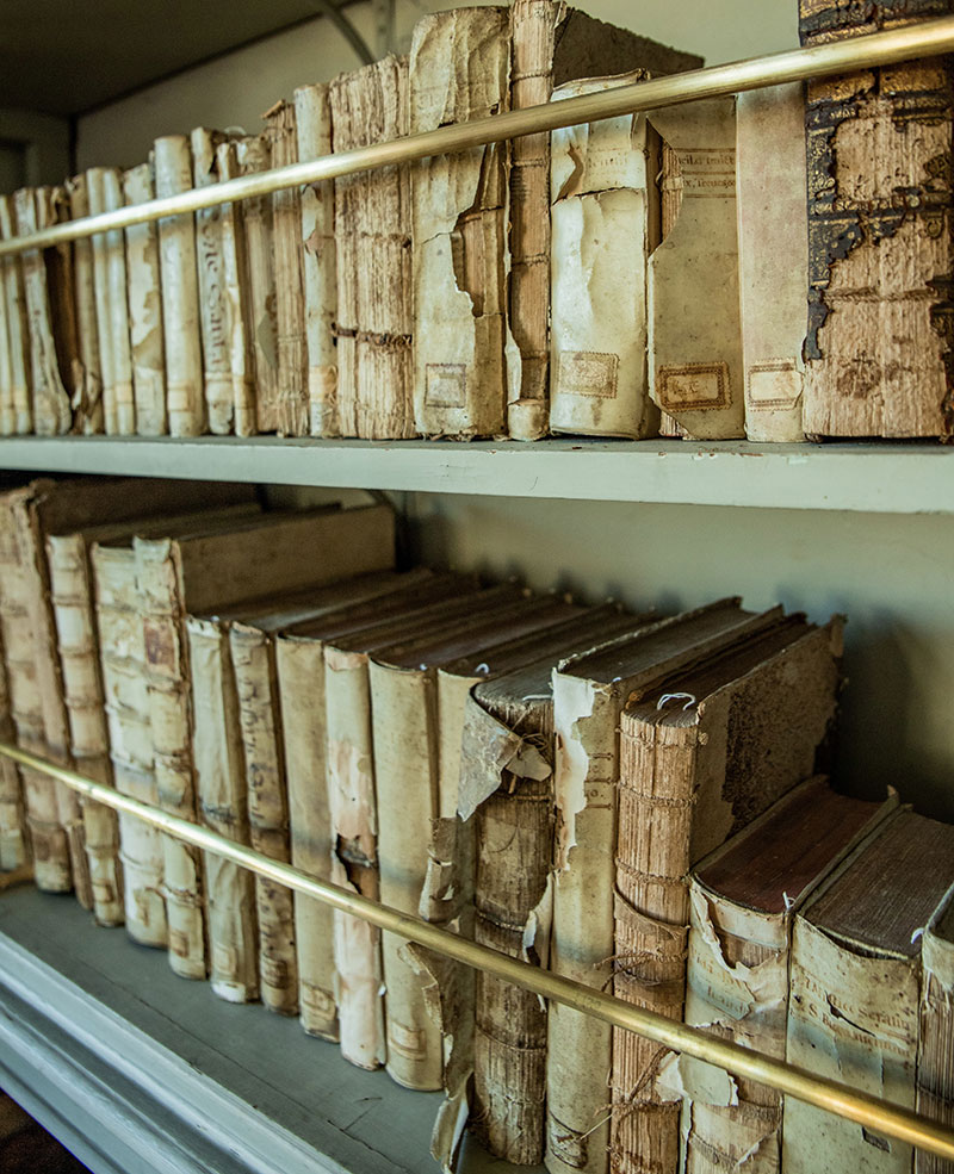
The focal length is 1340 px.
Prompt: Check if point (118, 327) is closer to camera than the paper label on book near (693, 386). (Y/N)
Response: N

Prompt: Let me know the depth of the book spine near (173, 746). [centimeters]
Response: 100.1 cm

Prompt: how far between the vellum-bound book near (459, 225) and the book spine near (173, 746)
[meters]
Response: 0.451 m

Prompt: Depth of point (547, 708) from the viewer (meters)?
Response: 0.785 m

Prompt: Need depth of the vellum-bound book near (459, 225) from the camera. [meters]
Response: 0.784 m

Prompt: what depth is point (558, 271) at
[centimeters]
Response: 76.3 cm

